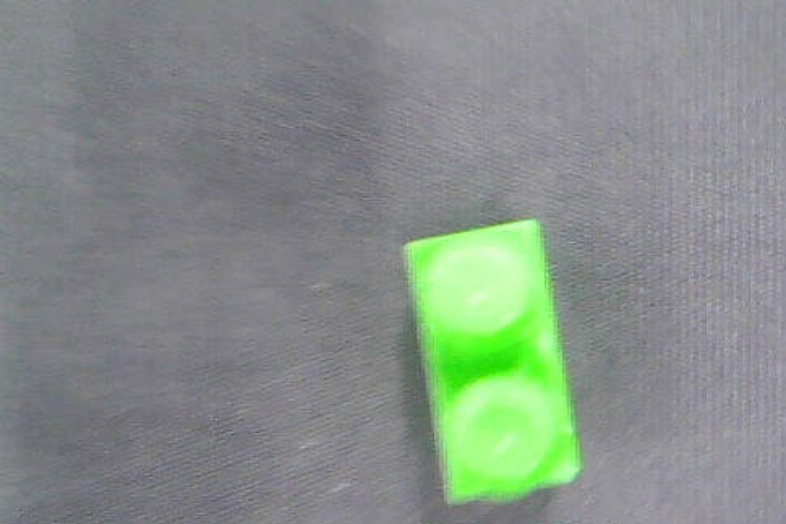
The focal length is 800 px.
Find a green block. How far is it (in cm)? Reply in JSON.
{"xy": [480, 284], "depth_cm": 18.0}
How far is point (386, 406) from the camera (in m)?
0.23
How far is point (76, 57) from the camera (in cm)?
22.2
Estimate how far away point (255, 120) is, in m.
0.22
